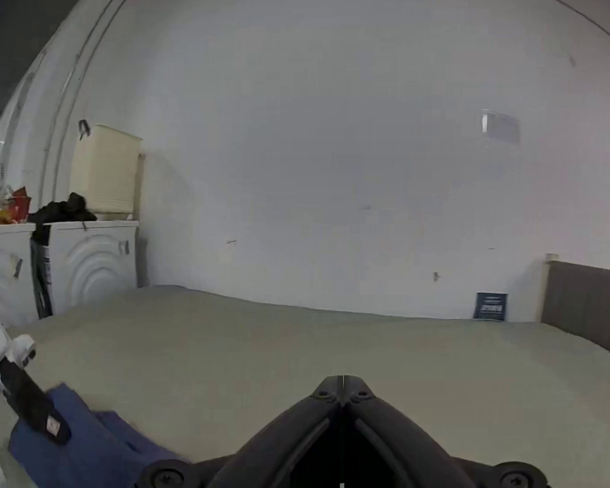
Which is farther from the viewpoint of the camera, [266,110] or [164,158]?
[164,158]

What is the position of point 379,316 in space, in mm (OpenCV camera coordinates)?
(305, 300, 980)

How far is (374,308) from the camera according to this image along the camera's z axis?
1.082 metres

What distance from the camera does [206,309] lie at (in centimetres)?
96.5

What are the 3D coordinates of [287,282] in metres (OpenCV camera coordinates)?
(-0.083, 0.177, 1.169)

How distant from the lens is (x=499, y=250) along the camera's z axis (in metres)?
0.942

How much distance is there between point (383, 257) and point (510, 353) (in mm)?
652

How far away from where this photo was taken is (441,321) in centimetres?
89.9

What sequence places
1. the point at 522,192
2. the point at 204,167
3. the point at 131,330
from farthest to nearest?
the point at 204,167 → the point at 522,192 → the point at 131,330

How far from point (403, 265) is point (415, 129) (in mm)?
635

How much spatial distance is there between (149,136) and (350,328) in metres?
1.619

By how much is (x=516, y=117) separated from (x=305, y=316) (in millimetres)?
1446

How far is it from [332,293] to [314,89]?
0.993 metres

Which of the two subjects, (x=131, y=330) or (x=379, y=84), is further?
(x=379, y=84)

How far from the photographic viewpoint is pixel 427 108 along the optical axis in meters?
1.005

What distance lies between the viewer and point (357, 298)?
1098mm

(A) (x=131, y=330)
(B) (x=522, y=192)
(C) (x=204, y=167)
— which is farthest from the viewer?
(C) (x=204, y=167)

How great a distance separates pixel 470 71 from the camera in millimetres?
936

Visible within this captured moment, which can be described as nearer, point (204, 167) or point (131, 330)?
point (131, 330)

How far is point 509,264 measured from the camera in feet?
3.045

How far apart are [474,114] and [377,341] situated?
114.3 cm

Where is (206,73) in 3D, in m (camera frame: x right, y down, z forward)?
(-0.625, -1.025, 1.258)

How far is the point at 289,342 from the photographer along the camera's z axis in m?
0.706
